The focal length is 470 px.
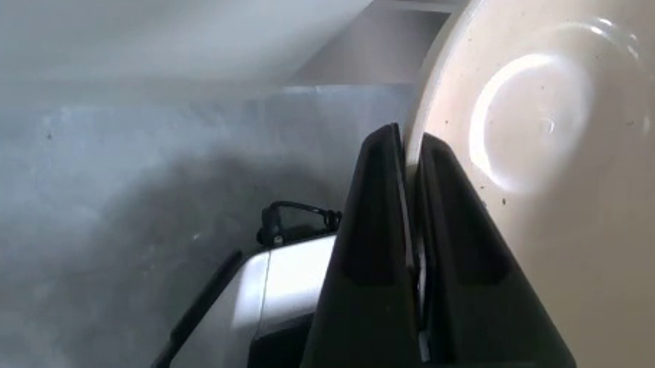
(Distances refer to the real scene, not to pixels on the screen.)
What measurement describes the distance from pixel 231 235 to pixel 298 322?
24.0cm

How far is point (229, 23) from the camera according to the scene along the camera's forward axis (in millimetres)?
351

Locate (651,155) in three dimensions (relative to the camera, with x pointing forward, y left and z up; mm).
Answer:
(147, -109, 9)

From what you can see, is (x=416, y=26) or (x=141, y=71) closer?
(x=141, y=71)

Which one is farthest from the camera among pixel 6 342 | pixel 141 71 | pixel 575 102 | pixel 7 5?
pixel 6 342

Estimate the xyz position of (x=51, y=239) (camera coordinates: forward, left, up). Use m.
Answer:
(0.663, 0.370, -0.074)

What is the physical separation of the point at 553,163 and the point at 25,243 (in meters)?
0.695

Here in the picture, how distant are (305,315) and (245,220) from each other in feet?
0.794

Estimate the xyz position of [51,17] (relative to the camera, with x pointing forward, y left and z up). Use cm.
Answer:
(29.2, 16.6, 10.0)

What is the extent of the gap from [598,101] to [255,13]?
260mm

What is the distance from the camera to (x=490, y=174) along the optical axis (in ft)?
0.477

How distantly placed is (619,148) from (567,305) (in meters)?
0.055

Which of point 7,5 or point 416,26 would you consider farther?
point 416,26

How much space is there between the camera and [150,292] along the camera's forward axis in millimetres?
708

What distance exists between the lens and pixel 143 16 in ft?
1.018

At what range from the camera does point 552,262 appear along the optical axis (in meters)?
0.148

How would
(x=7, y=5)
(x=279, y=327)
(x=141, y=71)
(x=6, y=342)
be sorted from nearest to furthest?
1. (x=7, y=5)
2. (x=141, y=71)
3. (x=279, y=327)
4. (x=6, y=342)

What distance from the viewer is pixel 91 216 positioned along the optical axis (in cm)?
68.2

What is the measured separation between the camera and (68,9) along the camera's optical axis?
282mm

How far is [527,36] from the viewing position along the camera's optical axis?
12.7 centimetres

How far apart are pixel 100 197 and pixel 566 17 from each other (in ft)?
2.244

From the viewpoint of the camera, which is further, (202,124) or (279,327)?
(202,124)

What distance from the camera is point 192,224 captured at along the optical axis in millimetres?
735
